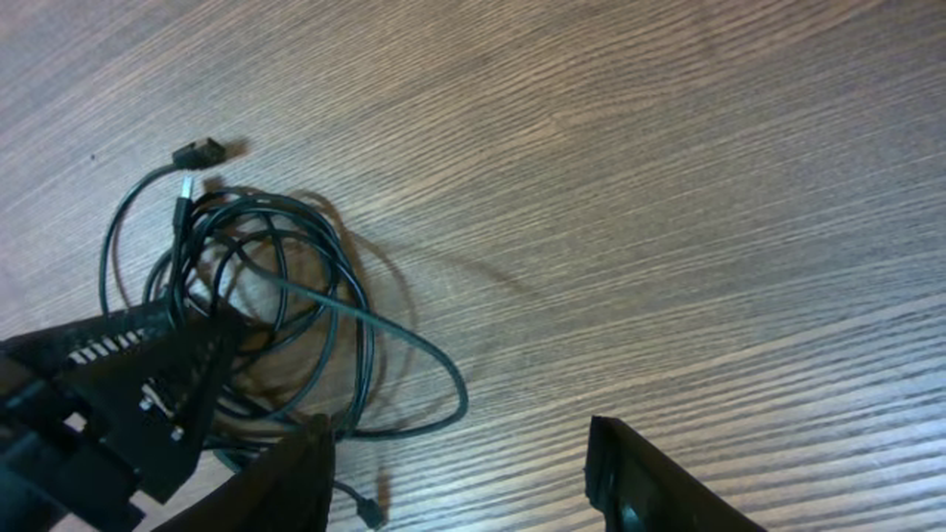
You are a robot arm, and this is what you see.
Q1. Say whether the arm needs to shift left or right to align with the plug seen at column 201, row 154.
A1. left

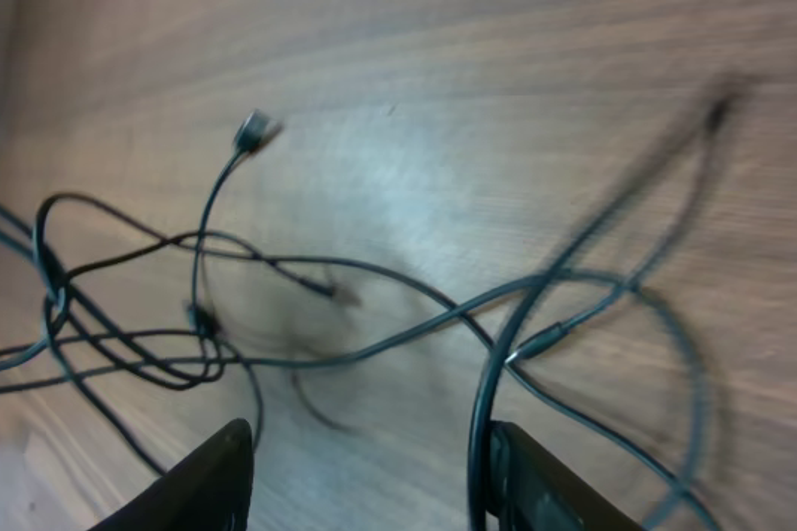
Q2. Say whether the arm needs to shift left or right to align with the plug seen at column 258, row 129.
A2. left

